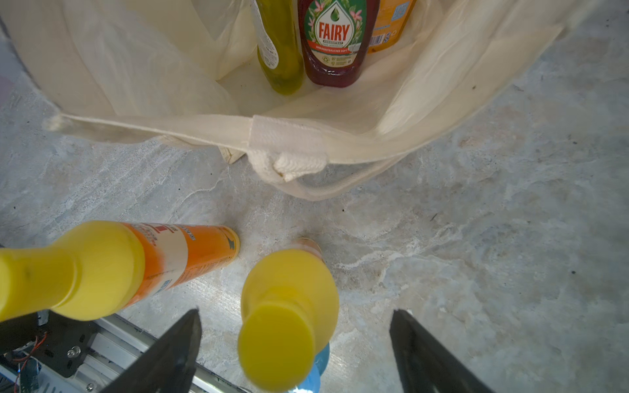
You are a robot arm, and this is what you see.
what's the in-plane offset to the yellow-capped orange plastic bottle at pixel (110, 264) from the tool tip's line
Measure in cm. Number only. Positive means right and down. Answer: -11, 0
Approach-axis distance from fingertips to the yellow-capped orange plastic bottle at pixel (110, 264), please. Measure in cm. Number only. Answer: 3
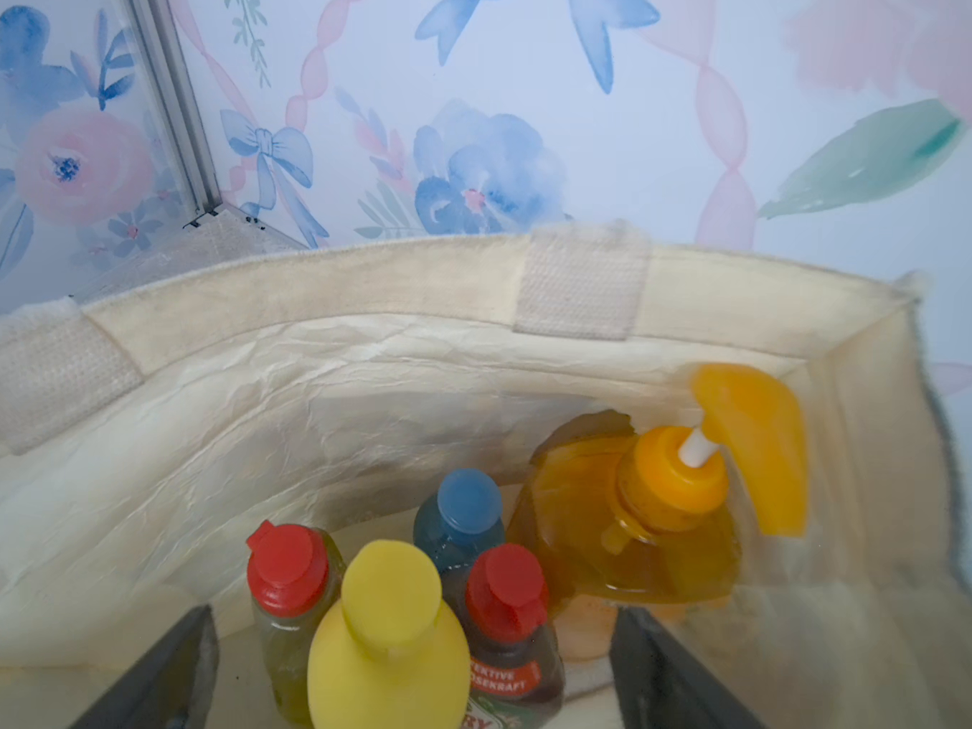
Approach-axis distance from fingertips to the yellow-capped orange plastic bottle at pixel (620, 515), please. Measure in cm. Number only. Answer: 10
